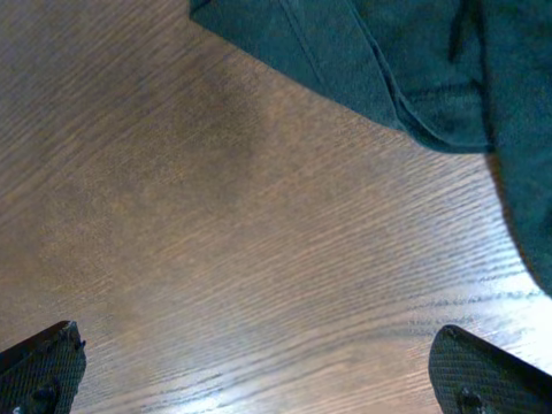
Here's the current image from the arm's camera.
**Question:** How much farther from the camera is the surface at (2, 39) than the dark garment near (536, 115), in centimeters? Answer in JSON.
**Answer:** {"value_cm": 4}

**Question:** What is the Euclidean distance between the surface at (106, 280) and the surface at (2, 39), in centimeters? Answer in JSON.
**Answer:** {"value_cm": 15}

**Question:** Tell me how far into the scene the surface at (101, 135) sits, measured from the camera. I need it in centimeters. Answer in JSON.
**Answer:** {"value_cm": 20}

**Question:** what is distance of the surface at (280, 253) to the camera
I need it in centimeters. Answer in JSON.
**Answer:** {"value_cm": 20}

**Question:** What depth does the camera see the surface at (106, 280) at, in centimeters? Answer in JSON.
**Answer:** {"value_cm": 22}

